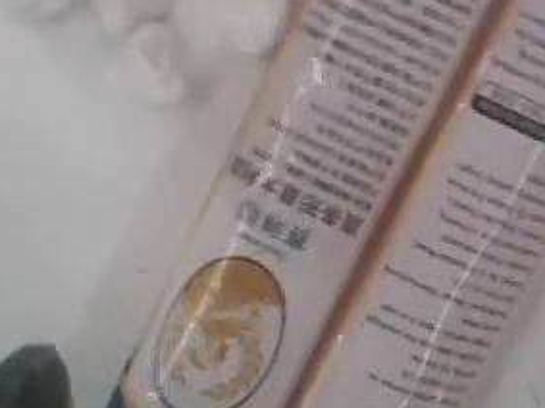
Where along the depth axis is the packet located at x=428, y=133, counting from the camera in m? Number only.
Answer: 0.233
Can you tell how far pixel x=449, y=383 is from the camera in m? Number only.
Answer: 0.247
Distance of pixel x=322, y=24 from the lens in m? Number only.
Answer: 0.237
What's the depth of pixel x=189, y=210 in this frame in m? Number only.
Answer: 0.269
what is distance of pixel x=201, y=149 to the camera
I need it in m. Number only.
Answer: 0.266
